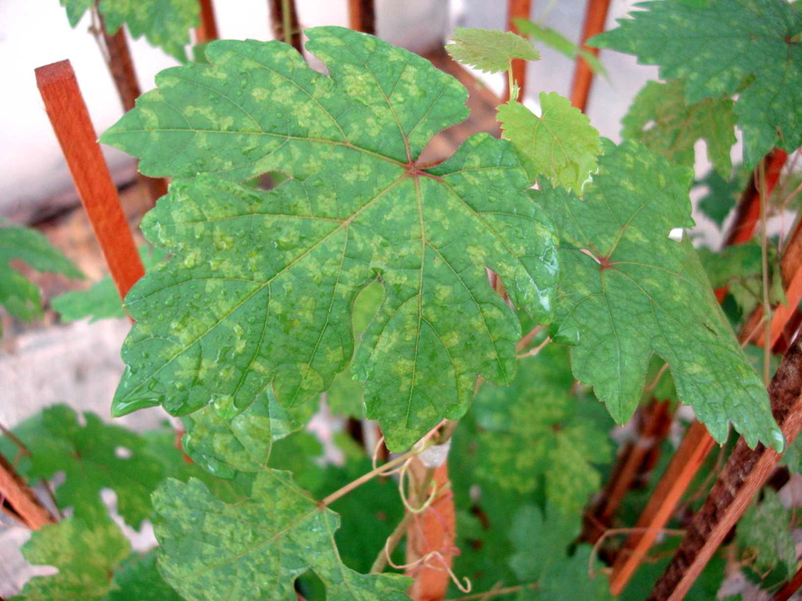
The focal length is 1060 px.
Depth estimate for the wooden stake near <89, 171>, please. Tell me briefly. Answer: Around 41.5 cm.
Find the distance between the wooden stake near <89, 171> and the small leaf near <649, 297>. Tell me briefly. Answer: Just about 22.1 cm.
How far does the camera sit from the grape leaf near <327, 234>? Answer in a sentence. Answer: I'd say 35.3 cm.
